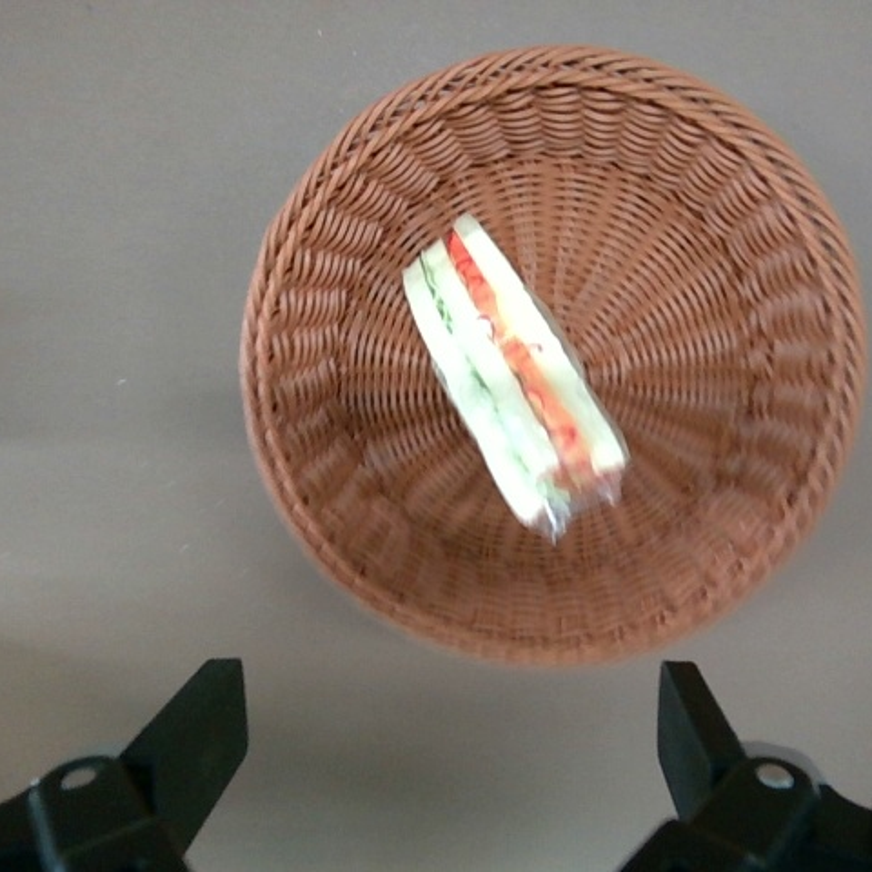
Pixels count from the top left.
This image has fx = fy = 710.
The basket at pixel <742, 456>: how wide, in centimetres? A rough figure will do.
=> about 29 cm
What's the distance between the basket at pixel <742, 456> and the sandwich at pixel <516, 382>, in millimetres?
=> about 149 mm
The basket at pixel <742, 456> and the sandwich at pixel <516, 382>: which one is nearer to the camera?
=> the sandwich
